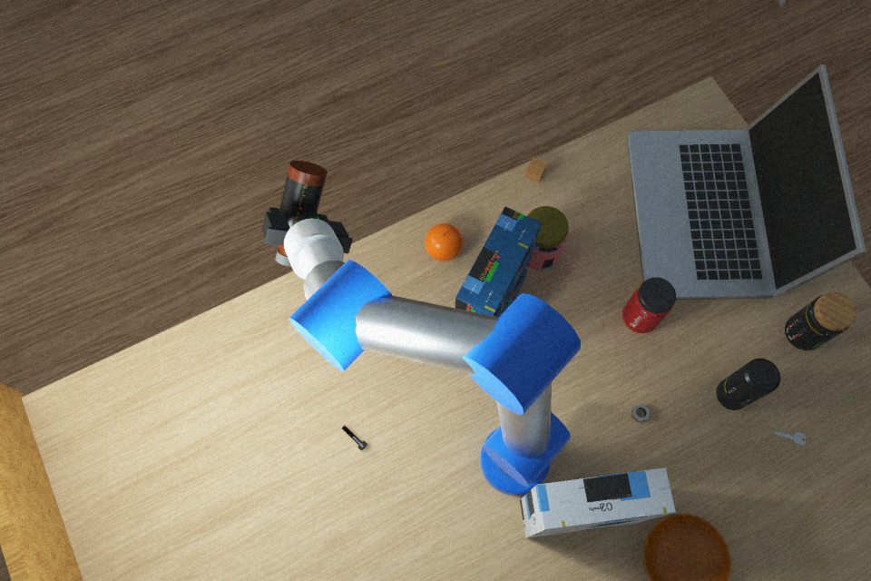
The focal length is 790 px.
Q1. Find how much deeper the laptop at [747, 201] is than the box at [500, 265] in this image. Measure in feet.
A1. 0.9ft

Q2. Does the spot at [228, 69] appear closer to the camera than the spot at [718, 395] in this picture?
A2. No

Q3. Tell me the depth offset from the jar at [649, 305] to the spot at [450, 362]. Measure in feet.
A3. -1.4ft

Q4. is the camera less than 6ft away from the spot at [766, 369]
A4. Yes

